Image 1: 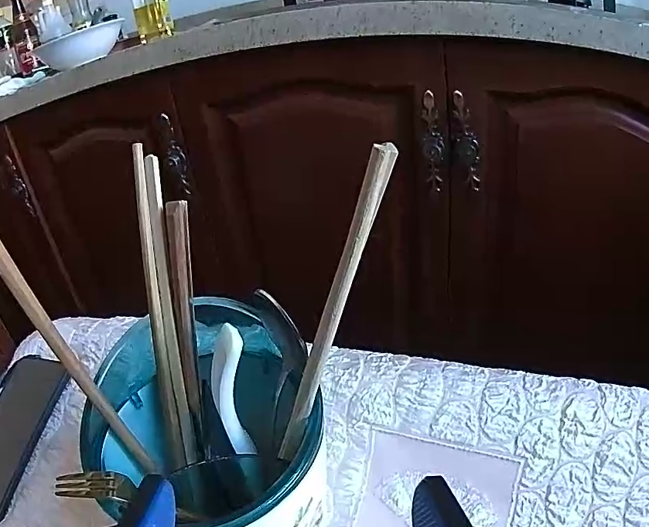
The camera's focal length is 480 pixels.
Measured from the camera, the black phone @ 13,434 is 33 centimeters away.
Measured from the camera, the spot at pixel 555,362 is 76 centimeters away.
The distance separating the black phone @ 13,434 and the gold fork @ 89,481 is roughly 23 centimeters.
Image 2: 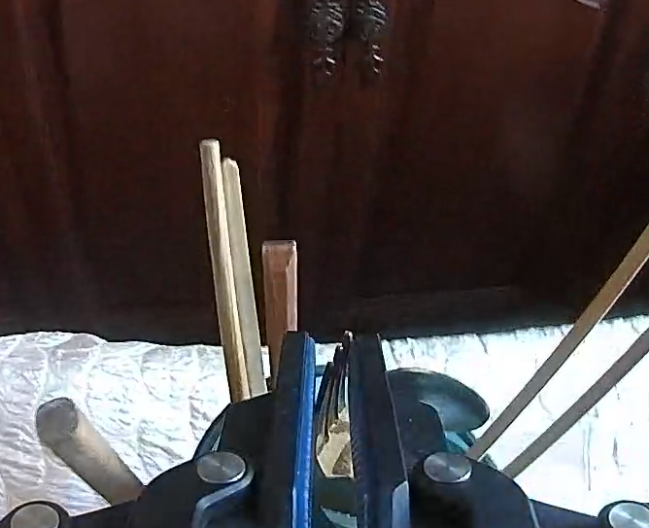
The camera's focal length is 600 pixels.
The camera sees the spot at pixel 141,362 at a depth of 32 centimeters.
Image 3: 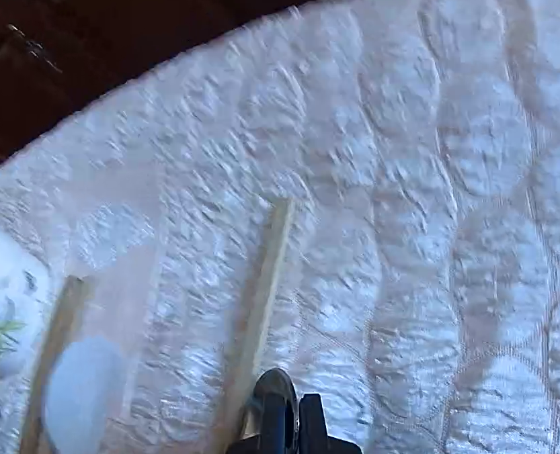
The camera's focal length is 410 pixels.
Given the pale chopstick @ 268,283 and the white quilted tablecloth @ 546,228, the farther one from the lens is the pale chopstick.
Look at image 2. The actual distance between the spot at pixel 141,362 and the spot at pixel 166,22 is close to 40 centimeters.
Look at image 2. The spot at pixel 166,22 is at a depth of 57 centimeters.
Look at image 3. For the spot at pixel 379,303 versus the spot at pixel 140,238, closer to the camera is the spot at pixel 379,303.
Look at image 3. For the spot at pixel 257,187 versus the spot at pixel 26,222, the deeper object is the spot at pixel 26,222.
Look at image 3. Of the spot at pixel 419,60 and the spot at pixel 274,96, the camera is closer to the spot at pixel 419,60.
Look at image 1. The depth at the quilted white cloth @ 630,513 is 22 centimeters.
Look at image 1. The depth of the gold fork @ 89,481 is 18 centimeters.
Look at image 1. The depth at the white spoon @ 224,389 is 19 centimeters.
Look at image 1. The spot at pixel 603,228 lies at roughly 61 centimeters from the camera.
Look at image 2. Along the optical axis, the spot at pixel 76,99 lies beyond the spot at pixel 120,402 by 31 centimeters.
